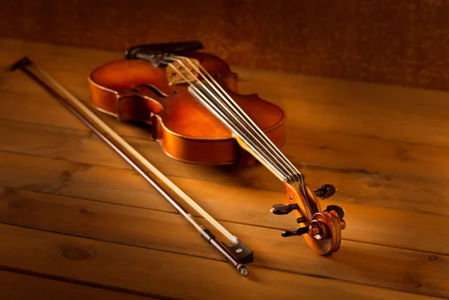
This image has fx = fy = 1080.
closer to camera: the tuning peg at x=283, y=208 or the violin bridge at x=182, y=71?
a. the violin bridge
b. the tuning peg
b
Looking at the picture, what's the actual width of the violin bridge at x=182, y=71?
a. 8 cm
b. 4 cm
b
